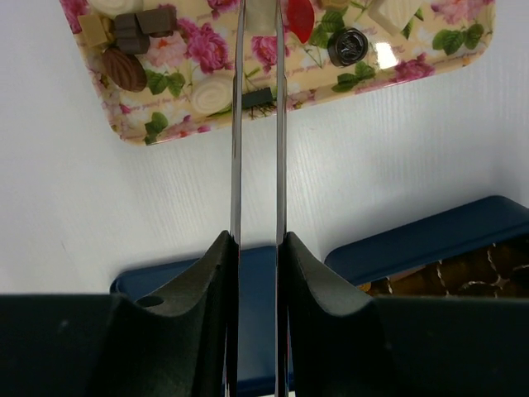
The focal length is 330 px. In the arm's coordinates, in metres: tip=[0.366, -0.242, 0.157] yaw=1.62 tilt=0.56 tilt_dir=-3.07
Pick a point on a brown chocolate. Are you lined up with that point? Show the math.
Brown chocolate: at (124, 68)
Going straight down, the gripper lands at: (261, 170)
Gap right in the picture ~ -0.101 m
Gap up in the picture ~ 0.082 m
Picture right, in the arm's axes = (cos(yaw), sin(yaw)) = (cos(1.62), sin(1.62)) = (-0.049, 0.999)
Picture up, in the arm's axes = (-sin(yaw), cos(yaw)) = (-0.999, -0.049)
Move = gap right * picture right + gap up * picture up = -0.101 * (-0.049, 0.999) + 0.082 * (-0.999, -0.049) = (-0.077, -0.105) m
Target = tip + move = (0.366, -0.242) + (-0.077, -0.105) = (0.289, -0.347) m
Length of the move = sqrt((-0.077)**2 + (-0.105)**2) = 0.130 m
Lined up (within 0.02 m)? 0.130 >= 0.02, so no
